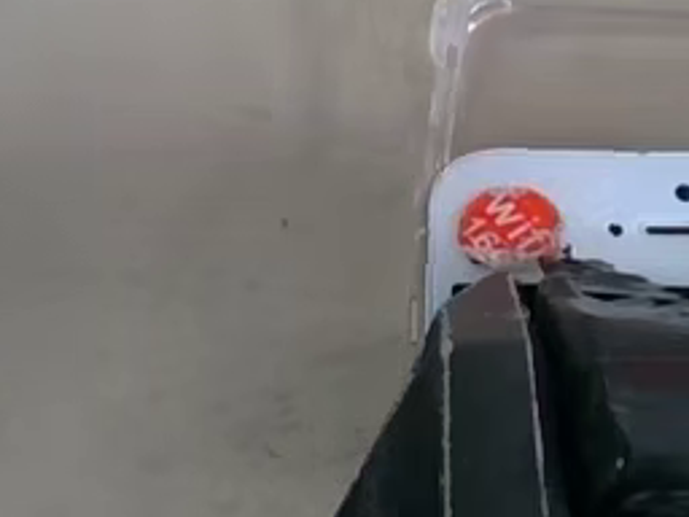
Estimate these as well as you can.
the point at (232, 232) distance from viewpoint: 5 inches
the point at (582, 243) distance from viewpoint: 4 inches
the point at (109, 232) distance from viewpoint: 5 inches
the point at (230, 251) distance from viewpoint: 5 inches
the point at (469, 138) distance from viewpoint: 5 inches
the point at (566, 429) distance from viewpoint: 3 inches
estimated depth of the point at (52, 154): 5 inches
